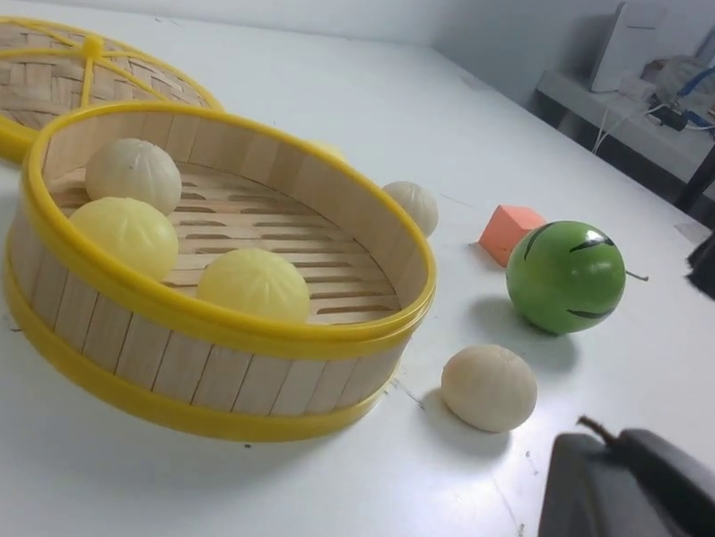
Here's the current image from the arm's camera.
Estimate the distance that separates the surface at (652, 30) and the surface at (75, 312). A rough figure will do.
Taking depth into account, the surface at (652, 30) and the surface at (75, 312) are 55 inches apart.
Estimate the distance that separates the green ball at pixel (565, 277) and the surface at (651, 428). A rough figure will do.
Taking depth into account, the green ball at pixel (565, 277) and the surface at (651, 428) are 4 inches apart.
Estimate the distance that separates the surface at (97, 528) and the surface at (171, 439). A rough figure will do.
Taking depth into account, the surface at (97, 528) and the surface at (171, 439) are 2 inches apart.
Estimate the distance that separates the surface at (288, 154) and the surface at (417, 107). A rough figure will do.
Taking depth into account, the surface at (288, 154) and the surface at (417, 107) are 16 inches apart.
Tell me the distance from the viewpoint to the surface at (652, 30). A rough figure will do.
Measured from the camera, the surface at (652, 30) is 59 inches away.
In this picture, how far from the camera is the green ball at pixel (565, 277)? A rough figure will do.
The green ball at pixel (565, 277) is at a depth of 21 inches.
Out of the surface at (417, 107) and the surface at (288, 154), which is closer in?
Comparing the surface at (417, 107) and the surface at (288, 154), the smaller distance from the camera belongs to the surface at (288, 154).
